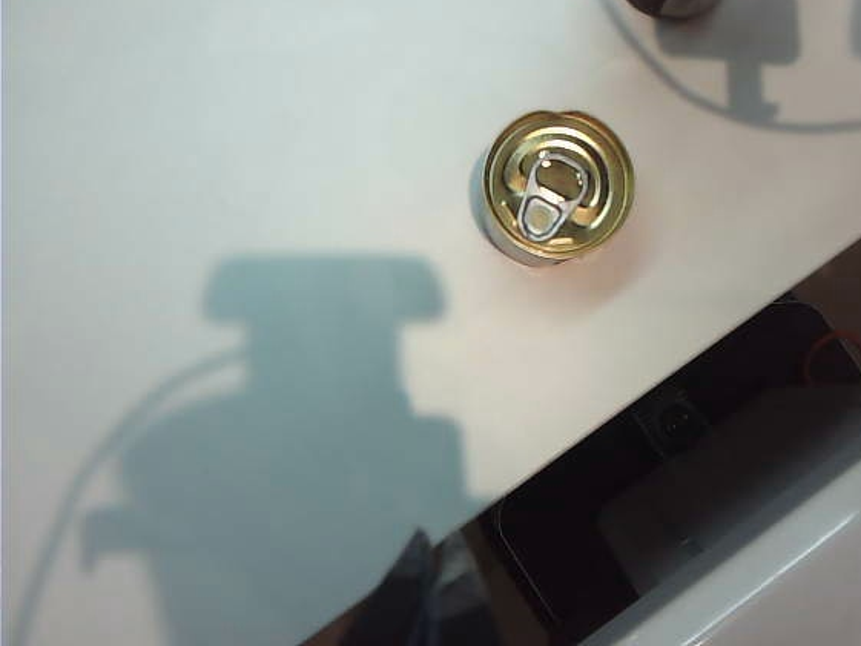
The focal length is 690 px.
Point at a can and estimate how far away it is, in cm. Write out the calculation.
Pixel: (557, 181)
Opposite edges: (553, 262), (560, 112)
Size in pixels = sqrt((560 - 553)^2 + (262 - 112)^2) = 150 px
Real size ≈ 5.4 cm
Distance = focal length * real size / size in pixels = 690 * 5.4 / 150 = 24.8 cm
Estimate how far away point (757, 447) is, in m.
0.747
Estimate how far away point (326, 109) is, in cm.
27.8
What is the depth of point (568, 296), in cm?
28.0
